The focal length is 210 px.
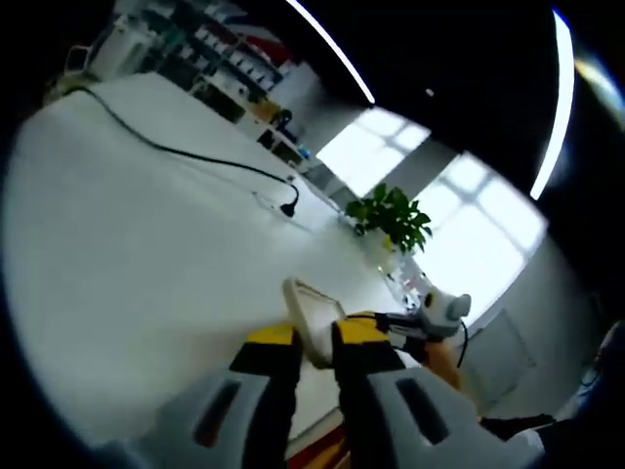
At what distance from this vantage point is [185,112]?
39.6 centimetres

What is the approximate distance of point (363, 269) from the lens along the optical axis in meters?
0.68

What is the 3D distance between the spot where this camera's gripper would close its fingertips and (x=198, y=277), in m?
0.11

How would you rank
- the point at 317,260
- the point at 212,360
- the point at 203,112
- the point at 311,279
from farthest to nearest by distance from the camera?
the point at 203,112, the point at 317,260, the point at 311,279, the point at 212,360

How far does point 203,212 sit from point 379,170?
3.32 meters

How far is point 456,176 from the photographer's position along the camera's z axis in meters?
2.34

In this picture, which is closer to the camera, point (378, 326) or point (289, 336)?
point (289, 336)

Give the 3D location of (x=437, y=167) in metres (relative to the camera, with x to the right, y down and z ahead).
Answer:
(1.768, -0.949, 2.561)

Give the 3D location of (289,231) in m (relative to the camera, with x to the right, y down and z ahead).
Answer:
(-0.057, -0.001, 0.411)

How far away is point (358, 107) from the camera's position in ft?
13.04

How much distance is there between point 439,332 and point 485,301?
2.33m

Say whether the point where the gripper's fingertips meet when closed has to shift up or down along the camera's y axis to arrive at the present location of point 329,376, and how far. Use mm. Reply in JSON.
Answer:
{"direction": "down", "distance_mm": 109}

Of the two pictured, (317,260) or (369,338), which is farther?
(317,260)

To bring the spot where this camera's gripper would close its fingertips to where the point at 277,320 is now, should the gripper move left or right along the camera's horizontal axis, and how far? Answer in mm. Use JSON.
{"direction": "left", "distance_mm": 40}

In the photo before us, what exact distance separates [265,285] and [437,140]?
350.4cm

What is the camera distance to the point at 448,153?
248.6 centimetres

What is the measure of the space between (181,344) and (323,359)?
9.8 centimetres

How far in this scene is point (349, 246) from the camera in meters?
0.76

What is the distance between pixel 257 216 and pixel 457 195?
2810 mm

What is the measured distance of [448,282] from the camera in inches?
79.52

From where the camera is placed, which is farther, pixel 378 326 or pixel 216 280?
pixel 378 326

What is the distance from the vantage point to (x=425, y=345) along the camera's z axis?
24.0 cm

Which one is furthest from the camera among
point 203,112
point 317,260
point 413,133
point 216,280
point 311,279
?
point 413,133

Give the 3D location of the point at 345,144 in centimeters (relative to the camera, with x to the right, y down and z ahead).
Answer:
(55.1, -176.7, 385.3)

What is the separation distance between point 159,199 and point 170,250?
2.72 inches

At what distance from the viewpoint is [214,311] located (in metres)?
0.14

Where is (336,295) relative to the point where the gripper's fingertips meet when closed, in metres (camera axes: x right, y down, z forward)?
(0.036, 0.065, 0.230)
